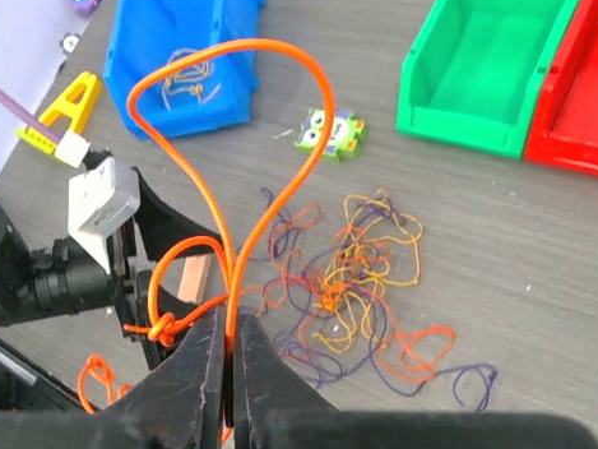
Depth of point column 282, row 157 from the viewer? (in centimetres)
About 63.9 centimetres

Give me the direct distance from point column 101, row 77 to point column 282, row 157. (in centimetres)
About 35.2 centimetres

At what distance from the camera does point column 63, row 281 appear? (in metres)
About 0.401 metres

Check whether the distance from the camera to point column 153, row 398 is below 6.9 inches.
Yes

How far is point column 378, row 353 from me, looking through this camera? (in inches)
About 20.4 inches

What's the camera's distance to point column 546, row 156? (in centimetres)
About 50.6 centimetres

